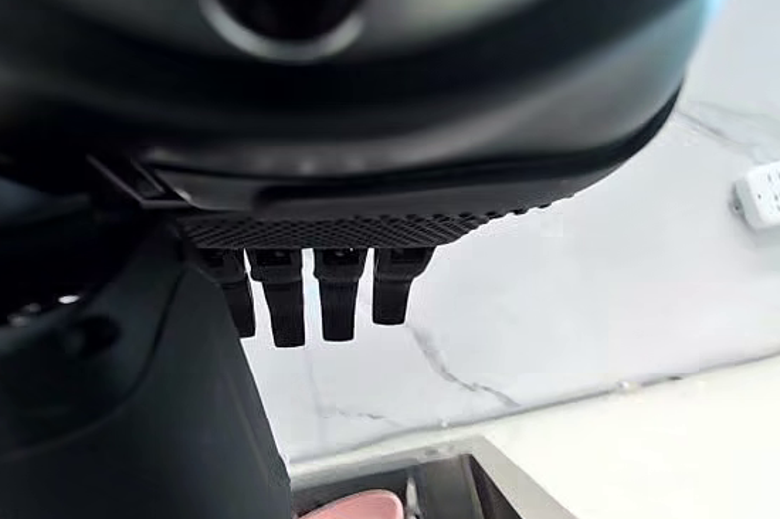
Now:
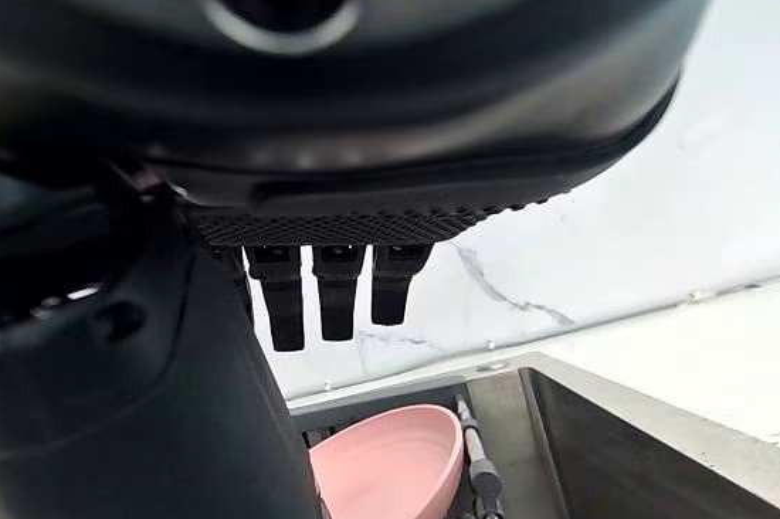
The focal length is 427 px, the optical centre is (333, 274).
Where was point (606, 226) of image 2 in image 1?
[545, 316]
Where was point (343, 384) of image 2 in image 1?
[301, 458]
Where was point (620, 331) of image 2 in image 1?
[556, 417]
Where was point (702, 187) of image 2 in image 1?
[627, 287]
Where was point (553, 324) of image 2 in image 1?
[499, 405]
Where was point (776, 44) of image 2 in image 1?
[687, 168]
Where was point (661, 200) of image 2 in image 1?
[592, 296]
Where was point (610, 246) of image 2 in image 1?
[550, 334]
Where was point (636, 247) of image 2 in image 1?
[572, 337]
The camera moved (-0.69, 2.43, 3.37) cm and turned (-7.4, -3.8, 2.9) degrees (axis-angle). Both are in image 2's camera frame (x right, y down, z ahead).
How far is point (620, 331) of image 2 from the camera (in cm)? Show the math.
Same point in image 1: (556, 417)
Lens distortion: small
Corrected for the turn = (556, 417) rotated by (7.4, 3.8, -2.9) degrees = (591, 350)
Shift in x = 591 - 620 = -29 px
Pixels from centre = 591 - 333 = 258 px
Depth = (focal length * move right - pixels from centre * move ahead) / shift = (427 * (-0.69) - 258 * 3.37) / (-29) = (-294.63 - 869.46) / (-29) = -1164.09 / (-29) = 40.1 cm
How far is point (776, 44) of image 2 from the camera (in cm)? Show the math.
Same point in image 1: (687, 168)
Lens distortion: too large to triangulate
Depth ~ 42.9 cm
